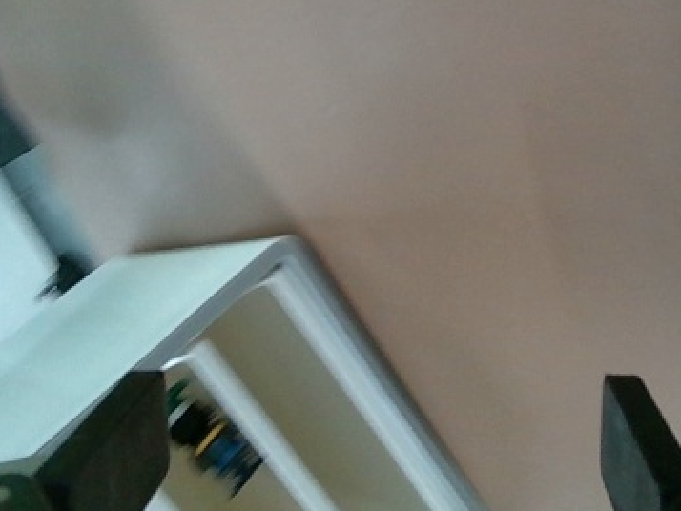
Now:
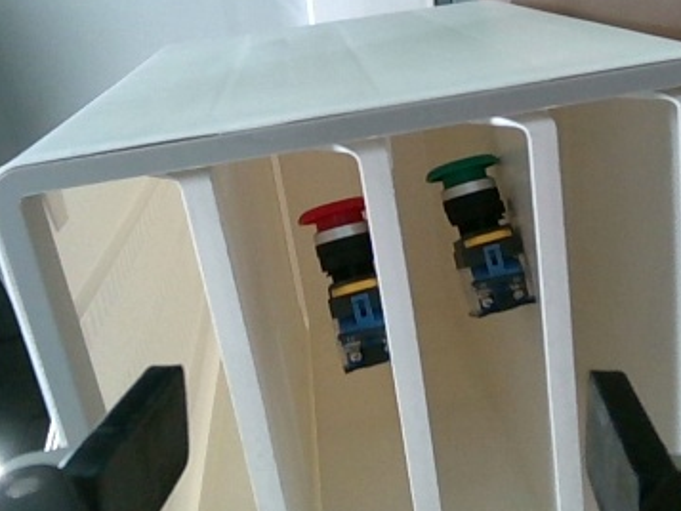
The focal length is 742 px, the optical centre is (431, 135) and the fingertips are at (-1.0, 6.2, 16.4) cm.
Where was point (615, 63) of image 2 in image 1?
[226, 279]
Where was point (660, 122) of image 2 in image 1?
[272, 298]
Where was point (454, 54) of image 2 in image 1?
[112, 333]
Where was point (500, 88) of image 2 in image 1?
[162, 342]
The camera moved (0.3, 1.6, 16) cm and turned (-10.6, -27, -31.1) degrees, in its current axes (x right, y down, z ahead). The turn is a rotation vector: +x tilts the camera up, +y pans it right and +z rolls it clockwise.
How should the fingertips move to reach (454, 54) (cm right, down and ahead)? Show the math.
Same point in image 1: (112, 333)
Lens distortion: small
Corrected for the turn = (112, 333) rotated by (10.6, 27, 31.1) degrees = (453, 101)
Shift in y = 101 - 54 = 47 px
Pixels from centre = 101 - 135 = -34 px
Depth = (focal length * move down - pixels from centre * move ahead) / shift = (742 * 1.6 - (-34) * 16) / 47 = (1187.2 - (-544)) / 47 = 1731.2 / 47 = 36.8 cm
Right of the camera = (x - centre x) * depth / focal length = (454 - 431) * 36.8 / 742 = 1.1 cm
Down from the camera = (y - centre y) * depth / focal length = (54 - 135) * 36.8 / 742 = -4.0 cm
Offset = (right, down, depth) - fingertips = (1.1, -4.0, 36.8) - (-1.0, 6.2, 16.4) = (2.1, -10.2, 20.4) cm
Between the fingers? no
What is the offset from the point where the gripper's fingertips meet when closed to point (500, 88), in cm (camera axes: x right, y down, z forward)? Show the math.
Same point in image 1: (162, 342)
Lens distortion: small
Corrected for the turn = (162, 342) rotated by (10.6, 27, 31.1) degrees = (484, 131)
Shift in y = 131 - 88 = 43 px
Pixels from centre = 131 - 135 = -4 px
Depth = (focal length * move down - pixels from centre * move ahead) / shift = (742 * 1.6 - (-4) * 16) / 43 = (1187.2 - (-64)) / 43 = 1251.2 / 43 = 29.1 cm
Right of the camera = (x - centre x) * depth / focal length = (500 - 431) * 29.1 / 742 = 2.7 cm
Down from the camera = (y - centre y) * depth / focal length = (88 - 135) * 29.1 / 742 = -1.8 cm
Offset = (right, down, depth) - fingertips = (2.7, -1.8, 29.1) - (-1.0, 6.2, 16.4) = (3.7, -8.0, 12.7) cm
Between the fingers? no
